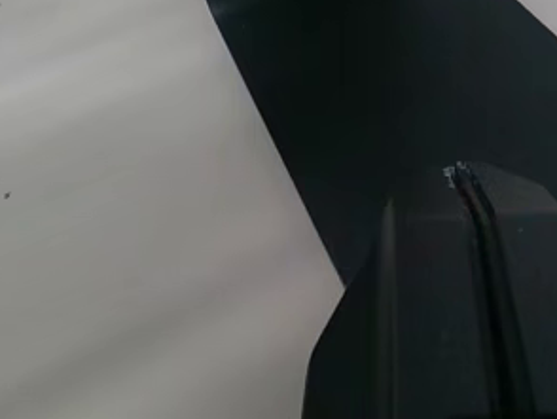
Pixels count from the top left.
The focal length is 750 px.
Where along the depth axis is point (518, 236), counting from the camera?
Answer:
0.070 metres.
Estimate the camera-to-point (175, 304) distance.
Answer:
0.116 metres.
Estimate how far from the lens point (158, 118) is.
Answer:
0.140 metres.
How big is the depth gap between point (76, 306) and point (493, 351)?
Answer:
0.058 metres.
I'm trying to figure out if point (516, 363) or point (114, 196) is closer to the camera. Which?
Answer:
Point (516, 363).
